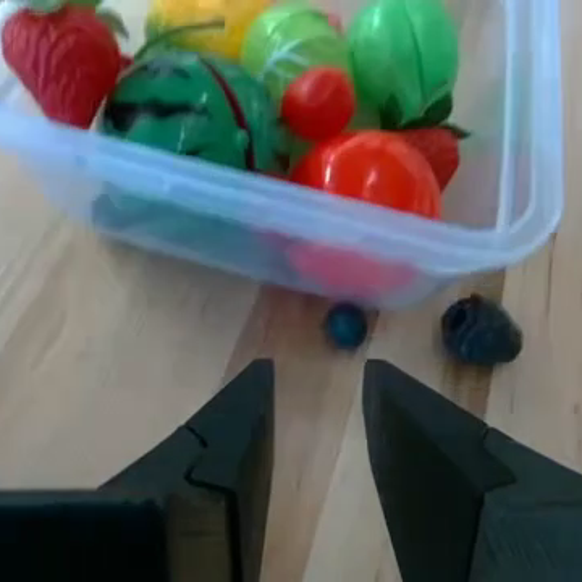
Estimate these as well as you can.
Seen from the wrist camera, if the arm fetches the strawberry at (62, 59) and brings it back to the gripper's starting point, is the trip out a move to the left? Answer: Yes.
Working rightmost-first in the camera view, which should be grasped before the other, the red tomato at (371, 170) or the striped watermelon ball at (183, 110)? Answer: The red tomato.
Calling sorted(objects, key=lambda o: o.y) on pixel coordinates with y pointing down, which is first, the strawberry at (62, 59) or the red tomato at (371, 170)? Answer: The strawberry.
A graduated filter darkens the photo progressively toward its top edge. Which of the strawberry at (62, 59) or the red tomato at (371, 170) gets darkened more? Answer: The strawberry.
